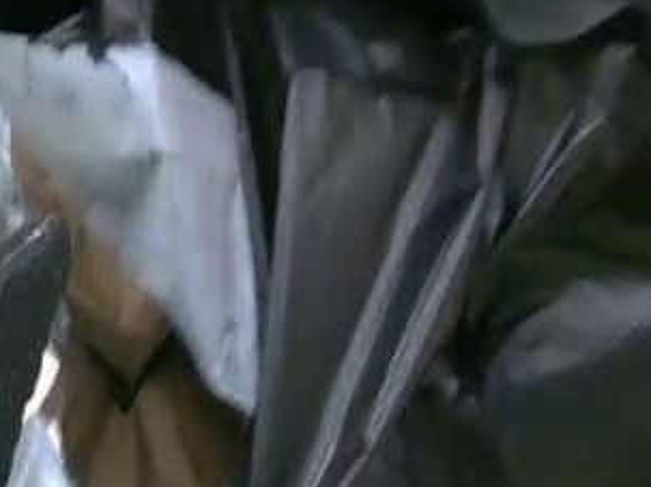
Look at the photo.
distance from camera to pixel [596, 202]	276 mm.
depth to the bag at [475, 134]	281 mm.
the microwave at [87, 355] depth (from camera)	Not visible.
